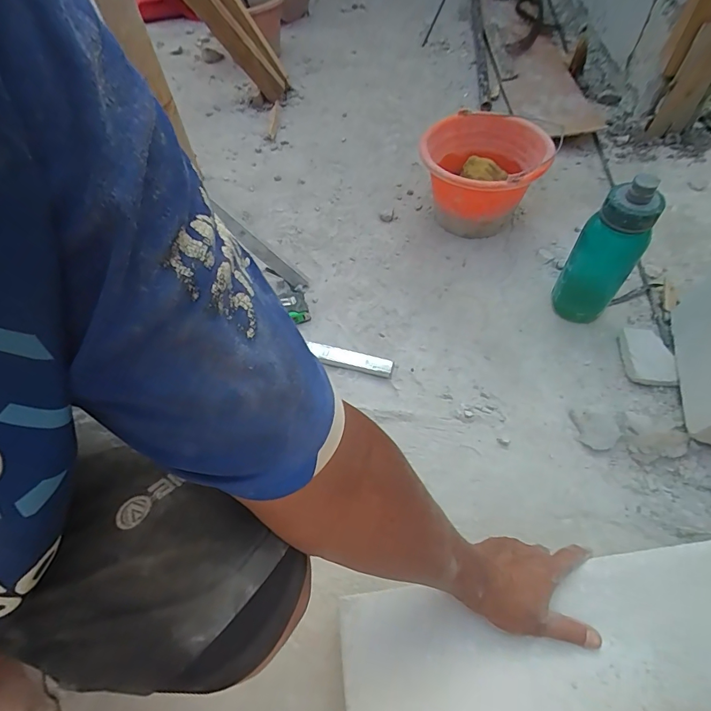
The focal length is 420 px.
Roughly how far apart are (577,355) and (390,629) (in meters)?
0.546

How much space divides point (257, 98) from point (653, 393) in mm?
1336

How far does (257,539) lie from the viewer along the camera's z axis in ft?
0.832

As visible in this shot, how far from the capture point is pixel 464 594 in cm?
39.6

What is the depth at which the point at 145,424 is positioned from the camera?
18.3 cm

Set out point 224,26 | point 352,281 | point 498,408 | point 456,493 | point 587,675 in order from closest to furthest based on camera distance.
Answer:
point 587,675
point 456,493
point 498,408
point 352,281
point 224,26

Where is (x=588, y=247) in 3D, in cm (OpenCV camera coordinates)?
(37.2, -17.4, 67.5)

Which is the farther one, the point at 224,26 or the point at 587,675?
the point at 224,26

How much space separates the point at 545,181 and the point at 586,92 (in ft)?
1.748

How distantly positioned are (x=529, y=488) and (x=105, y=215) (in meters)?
0.634

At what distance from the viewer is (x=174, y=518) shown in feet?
0.823

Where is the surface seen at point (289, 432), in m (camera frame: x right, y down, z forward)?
(-0.032, 0.037, 0.201)

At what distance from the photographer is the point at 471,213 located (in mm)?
889

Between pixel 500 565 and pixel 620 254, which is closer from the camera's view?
pixel 500 565

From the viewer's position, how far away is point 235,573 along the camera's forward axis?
0.788 feet

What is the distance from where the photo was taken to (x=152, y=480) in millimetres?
270

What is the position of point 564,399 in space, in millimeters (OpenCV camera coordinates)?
(343, 72, 694)

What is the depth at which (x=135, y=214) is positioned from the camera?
135mm

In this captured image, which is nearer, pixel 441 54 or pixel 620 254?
pixel 620 254

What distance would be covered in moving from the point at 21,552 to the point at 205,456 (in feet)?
0.378

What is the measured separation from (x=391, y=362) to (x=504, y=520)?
11.74 inches

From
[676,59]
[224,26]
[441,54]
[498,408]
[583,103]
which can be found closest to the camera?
[498,408]

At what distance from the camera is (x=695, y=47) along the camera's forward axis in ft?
3.261
